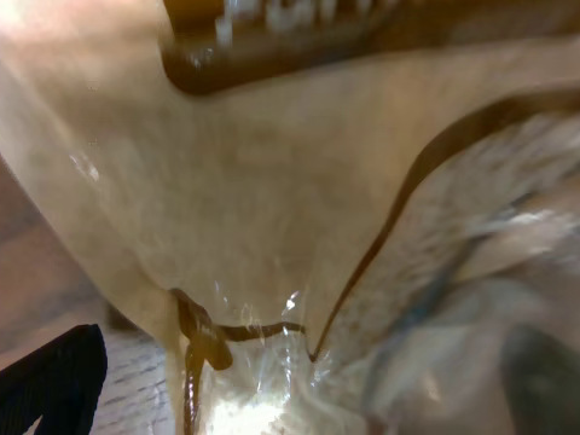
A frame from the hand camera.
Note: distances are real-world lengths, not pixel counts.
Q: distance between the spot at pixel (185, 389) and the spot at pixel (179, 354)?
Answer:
1.0 cm.
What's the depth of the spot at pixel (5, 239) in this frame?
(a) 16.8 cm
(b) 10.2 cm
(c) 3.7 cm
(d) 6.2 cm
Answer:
(b)
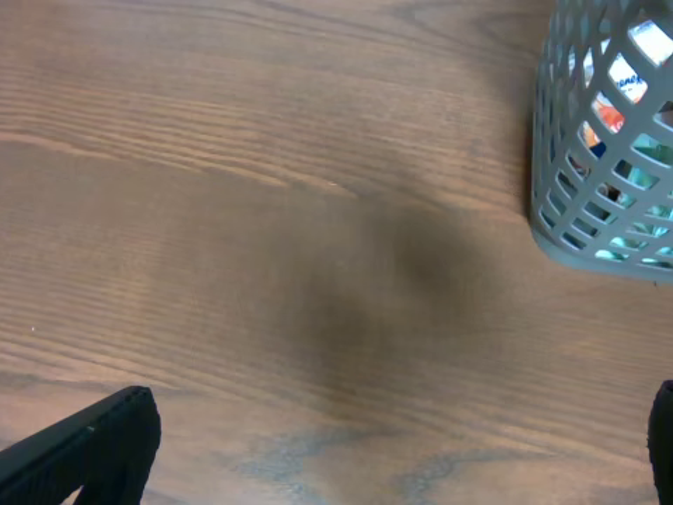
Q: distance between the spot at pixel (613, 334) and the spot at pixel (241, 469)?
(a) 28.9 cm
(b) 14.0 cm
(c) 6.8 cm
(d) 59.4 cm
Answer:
(a)
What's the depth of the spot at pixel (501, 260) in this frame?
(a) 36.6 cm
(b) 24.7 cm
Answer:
(a)
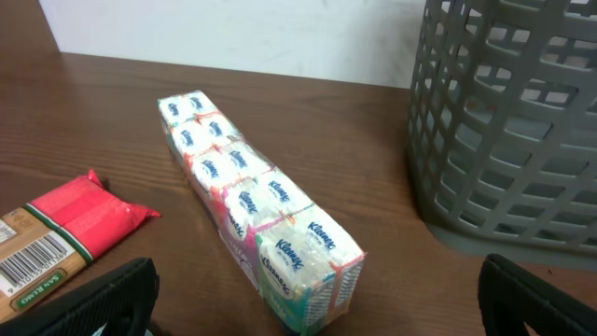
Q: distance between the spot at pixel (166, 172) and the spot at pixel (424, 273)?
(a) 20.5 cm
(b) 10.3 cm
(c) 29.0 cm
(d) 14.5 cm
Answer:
(c)
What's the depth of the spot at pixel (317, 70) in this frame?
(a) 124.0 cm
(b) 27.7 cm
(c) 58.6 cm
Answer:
(c)
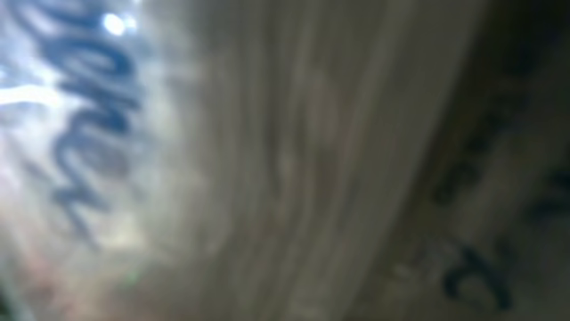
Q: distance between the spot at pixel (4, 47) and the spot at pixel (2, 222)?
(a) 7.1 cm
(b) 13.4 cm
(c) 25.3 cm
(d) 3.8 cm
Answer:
(a)
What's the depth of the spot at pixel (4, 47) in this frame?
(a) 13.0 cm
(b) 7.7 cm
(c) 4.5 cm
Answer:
(b)
